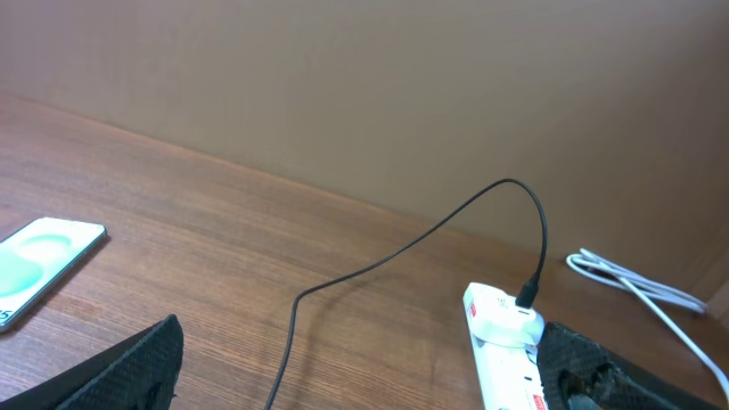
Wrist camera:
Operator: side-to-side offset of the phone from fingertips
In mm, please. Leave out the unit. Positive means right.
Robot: -296
